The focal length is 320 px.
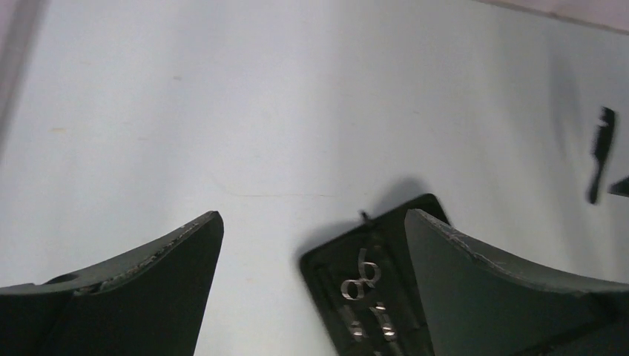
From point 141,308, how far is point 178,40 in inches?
17.66

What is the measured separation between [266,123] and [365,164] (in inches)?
5.89

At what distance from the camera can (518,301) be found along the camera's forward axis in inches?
2.63

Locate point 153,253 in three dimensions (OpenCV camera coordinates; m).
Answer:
(-0.047, 0.022, 0.092)

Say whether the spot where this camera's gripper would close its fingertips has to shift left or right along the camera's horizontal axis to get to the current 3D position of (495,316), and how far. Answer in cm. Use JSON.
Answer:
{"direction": "right", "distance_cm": 4.4}

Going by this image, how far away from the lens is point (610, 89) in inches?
24.19

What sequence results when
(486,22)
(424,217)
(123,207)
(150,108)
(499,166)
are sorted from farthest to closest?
(486,22)
(499,166)
(150,108)
(123,207)
(424,217)

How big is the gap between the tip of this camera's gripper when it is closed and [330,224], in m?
0.277

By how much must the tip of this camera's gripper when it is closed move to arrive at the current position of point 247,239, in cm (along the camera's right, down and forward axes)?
(-8.4, 5.7, 24.5)

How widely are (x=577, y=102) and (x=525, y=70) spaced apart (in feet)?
0.389

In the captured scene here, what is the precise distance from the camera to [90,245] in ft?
1.163

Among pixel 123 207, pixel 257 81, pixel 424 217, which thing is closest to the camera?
pixel 424 217

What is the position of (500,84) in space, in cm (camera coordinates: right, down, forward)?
(32.1, -16.5, 55.4)

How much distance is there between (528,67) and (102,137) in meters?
0.696

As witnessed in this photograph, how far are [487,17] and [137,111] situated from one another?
61.7cm

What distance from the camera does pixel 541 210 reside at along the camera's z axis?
506 mm

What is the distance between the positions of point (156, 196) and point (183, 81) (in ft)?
0.521

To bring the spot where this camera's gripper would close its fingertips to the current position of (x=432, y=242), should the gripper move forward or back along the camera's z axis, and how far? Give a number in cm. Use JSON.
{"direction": "back", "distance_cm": 3.4}

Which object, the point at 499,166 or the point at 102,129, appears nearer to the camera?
the point at 102,129

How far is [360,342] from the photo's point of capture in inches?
15.09

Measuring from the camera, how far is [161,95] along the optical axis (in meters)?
0.415

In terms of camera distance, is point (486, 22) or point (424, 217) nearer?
point (424, 217)

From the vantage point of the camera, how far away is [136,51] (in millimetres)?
422

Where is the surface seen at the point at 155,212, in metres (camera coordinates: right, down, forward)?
(-0.192, 0.041, 0.378)

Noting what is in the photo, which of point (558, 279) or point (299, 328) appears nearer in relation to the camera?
point (558, 279)

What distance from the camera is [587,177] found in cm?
54.6

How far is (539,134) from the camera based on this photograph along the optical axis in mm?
545
